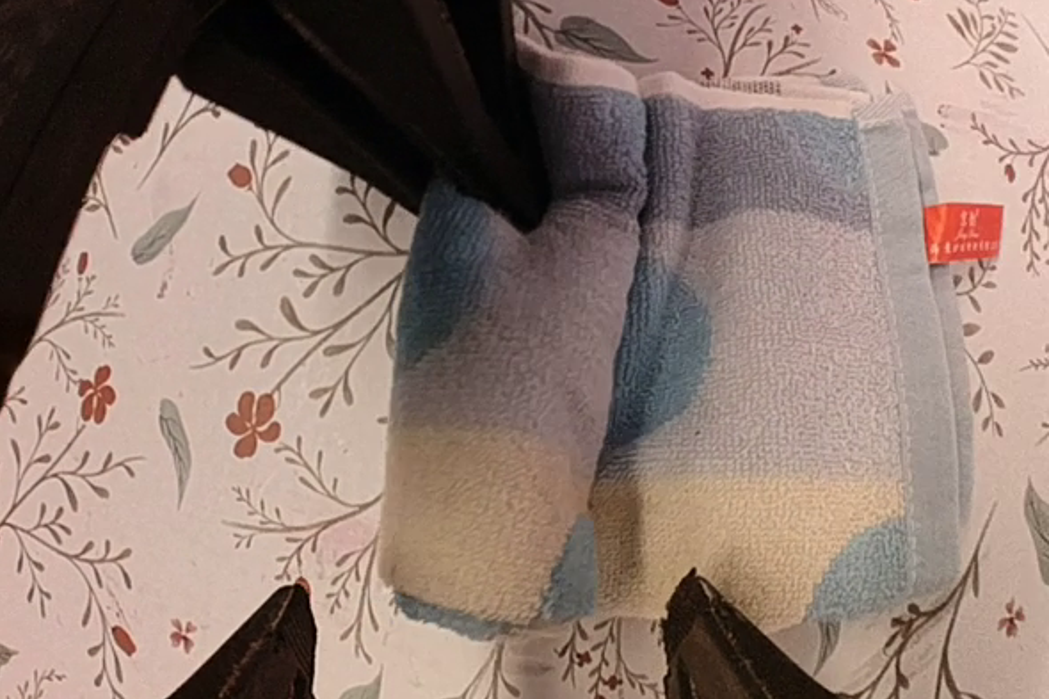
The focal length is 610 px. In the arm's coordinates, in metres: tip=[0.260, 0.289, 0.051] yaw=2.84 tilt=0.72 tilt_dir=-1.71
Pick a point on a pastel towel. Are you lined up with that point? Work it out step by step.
Pastel towel: pixel (703, 374)
Going straight down, the gripper lands at: (490, 614)
Error right in the picture ≈ 0.043 m
Error up in the picture ≈ 0.043 m
Picture right, in the arm's axes = (cos(yaw), sin(yaw)) = (cos(2.84), sin(2.84)) = (-0.955, 0.297)
Picture up, in the arm's axes = (-sin(yaw), cos(yaw)) = (-0.297, -0.955)
Move = error right * picture right + error up * picture up = 0.043 * (-0.955, 0.297) + 0.043 * (-0.297, -0.955) = (-0.054, -0.028) m
Goal = tip + move = (0.260, 0.289) + (-0.054, -0.028) = (0.206, 0.261) m
Length of the move = sqrt((-0.054)^2 + (-0.028)^2) = 0.061 m
Lined up (within 0.02 m)? 0.061 >= 0.02, so no
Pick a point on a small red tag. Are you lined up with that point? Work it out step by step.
Small red tag: pixel (964, 232)
Going straight down, the gripper lands at: (490, 614)
Error right in the picture ≈ 0.123 m
Error up in the picture ≈ 0.074 m
Picture right, in the arm's axes = (cos(yaw), sin(yaw)) = (cos(2.84), sin(2.84)) = (-0.955, 0.297)
Picture up, in the arm's axes = (-sin(yaw), cos(yaw)) = (-0.297, -0.955)
Move = error right * picture right + error up * picture up = 0.123 * (-0.955, 0.297) + 0.074 * (-0.297, -0.955) = (-0.139, -0.034) m
Goal = tip + move = (0.260, 0.289) + (-0.139, -0.034) = (0.121, 0.255) m
Length of the move = sqrt((-0.139)^2 + (-0.034)^2) = 0.143 m
Lined up (within 0.02 m)? 0.143 >= 0.02, so no
